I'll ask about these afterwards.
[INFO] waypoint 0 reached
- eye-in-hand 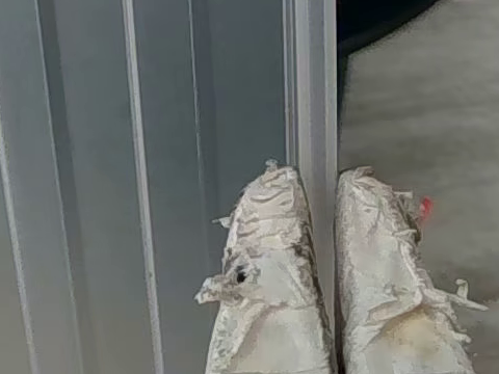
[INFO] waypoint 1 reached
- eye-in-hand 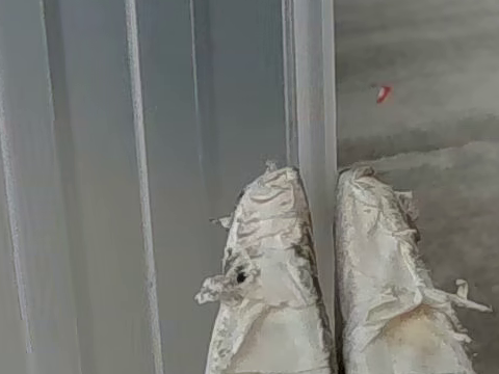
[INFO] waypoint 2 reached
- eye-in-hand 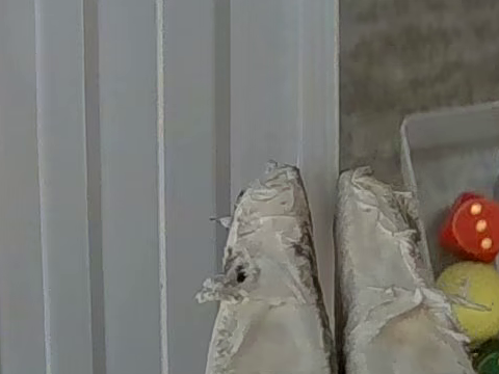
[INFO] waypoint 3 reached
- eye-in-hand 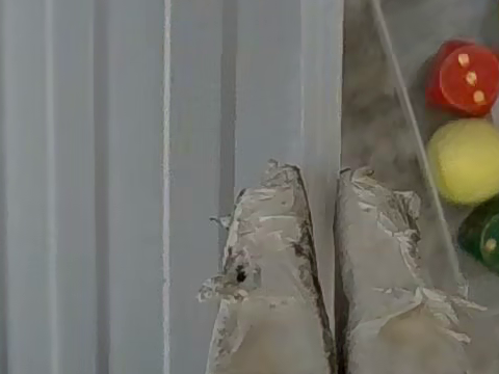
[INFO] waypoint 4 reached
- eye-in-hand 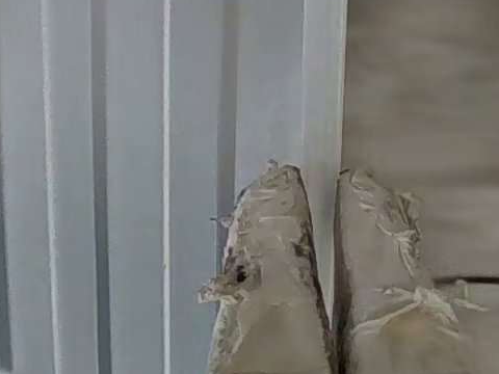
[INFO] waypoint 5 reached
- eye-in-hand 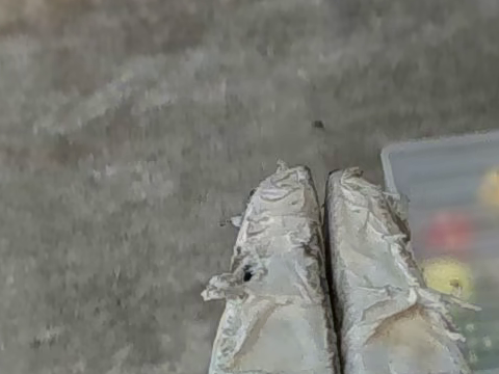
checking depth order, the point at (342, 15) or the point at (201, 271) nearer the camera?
point at (201, 271)
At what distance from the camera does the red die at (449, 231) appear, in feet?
2.4
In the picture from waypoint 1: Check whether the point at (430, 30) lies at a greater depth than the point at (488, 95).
yes
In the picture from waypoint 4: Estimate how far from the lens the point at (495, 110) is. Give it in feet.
1.7
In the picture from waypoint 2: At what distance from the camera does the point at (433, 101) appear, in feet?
2.1
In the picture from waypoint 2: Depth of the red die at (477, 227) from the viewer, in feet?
1.8
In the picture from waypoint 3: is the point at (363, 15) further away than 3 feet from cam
no
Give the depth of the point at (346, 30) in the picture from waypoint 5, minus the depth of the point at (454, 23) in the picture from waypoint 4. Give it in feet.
1.5
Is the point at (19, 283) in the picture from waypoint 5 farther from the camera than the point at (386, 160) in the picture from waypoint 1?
no
